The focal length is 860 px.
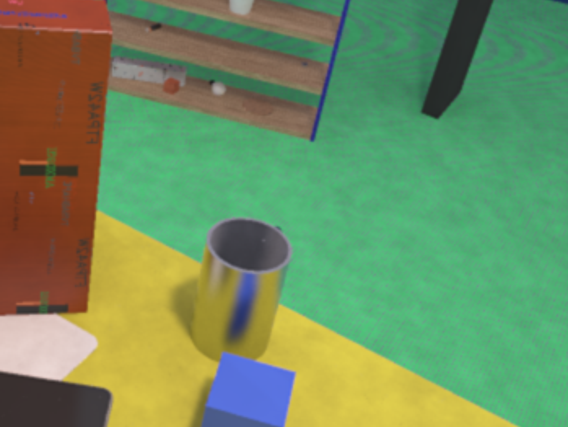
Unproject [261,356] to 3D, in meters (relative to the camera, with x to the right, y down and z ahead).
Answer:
(-0.020, 0.124, 0.756)

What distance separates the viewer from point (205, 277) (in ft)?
2.315

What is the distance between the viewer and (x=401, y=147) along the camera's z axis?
2410mm

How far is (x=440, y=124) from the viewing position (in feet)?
8.399

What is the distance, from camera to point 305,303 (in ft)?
5.963

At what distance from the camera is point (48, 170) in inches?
25.56

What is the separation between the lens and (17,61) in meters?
0.587

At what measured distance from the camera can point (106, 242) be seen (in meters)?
0.834

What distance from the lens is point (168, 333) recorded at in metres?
0.755

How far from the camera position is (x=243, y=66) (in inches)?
89.54
